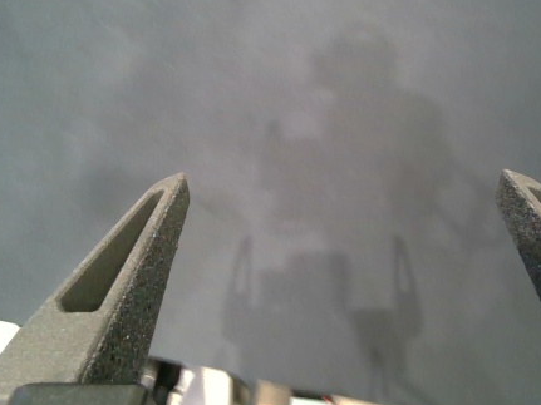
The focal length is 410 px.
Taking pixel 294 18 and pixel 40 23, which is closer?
pixel 294 18

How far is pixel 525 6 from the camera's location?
0.264 meters

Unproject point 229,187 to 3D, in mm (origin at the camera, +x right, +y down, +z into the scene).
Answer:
(-26, -10, 272)

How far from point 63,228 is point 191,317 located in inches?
4.09

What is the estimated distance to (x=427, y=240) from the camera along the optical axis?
0.255 meters

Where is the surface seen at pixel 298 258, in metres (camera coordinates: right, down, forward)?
(0.018, 0.036, 0.263)

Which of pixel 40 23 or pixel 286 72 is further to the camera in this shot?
pixel 40 23

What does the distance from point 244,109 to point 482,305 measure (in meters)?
0.201

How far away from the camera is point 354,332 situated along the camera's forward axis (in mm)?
254

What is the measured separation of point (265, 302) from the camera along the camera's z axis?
26.2cm

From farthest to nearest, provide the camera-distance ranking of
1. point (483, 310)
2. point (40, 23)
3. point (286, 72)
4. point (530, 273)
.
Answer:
point (40, 23), point (286, 72), point (483, 310), point (530, 273)

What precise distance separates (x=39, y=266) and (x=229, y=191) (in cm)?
13.3

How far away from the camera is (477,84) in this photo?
26.2 centimetres

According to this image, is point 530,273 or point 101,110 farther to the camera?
point 101,110

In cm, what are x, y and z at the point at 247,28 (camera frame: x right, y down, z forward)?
(-1.5, -12.0, 28.2)

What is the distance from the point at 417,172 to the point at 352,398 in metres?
0.149

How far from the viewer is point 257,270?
265 millimetres

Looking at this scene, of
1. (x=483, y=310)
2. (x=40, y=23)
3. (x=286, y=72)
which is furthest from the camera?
(x=40, y=23)

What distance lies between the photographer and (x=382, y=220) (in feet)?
0.851

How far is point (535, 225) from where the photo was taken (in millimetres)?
95

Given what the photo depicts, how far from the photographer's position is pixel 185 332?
0.265 m

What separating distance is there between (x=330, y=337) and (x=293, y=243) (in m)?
0.064
